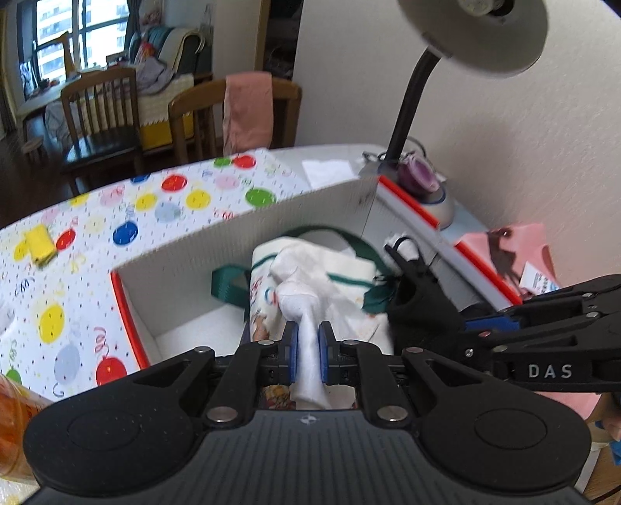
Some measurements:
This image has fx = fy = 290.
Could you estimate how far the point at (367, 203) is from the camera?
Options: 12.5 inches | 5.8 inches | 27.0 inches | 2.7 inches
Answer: 12.5 inches
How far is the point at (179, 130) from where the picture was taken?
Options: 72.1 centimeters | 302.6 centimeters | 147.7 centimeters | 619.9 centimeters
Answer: 72.1 centimeters
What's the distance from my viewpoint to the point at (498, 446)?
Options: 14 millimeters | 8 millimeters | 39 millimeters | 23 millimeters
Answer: 39 millimeters
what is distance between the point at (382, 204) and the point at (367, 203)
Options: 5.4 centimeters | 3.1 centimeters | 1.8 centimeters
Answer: 1.8 centimeters
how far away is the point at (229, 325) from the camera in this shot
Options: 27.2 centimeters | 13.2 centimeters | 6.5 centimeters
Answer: 27.2 centimeters
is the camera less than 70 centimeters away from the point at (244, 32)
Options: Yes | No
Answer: No
